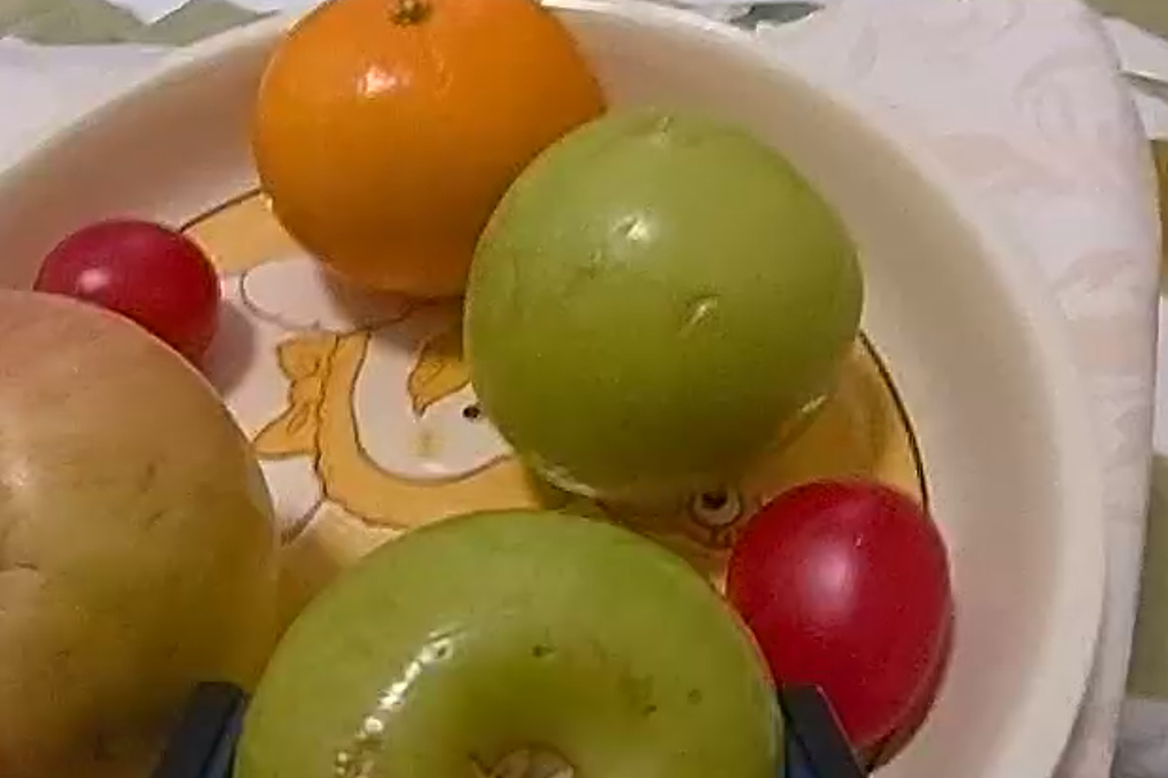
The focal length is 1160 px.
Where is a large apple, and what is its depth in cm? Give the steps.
Location: (514, 748)
Edges: (234, 777), (780, 777)
Apparent size = 780 - 234 = 546 px
Actual size ~ 4.8 cm
Distance from the camera = focal length * actual size / apparent size = 1160 * 4.8 / 546 = 10.2 cm
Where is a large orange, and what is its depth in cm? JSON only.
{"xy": [408, 101], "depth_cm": 17.1}
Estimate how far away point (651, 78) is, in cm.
20.3
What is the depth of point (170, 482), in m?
0.121
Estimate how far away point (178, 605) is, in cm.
11.9
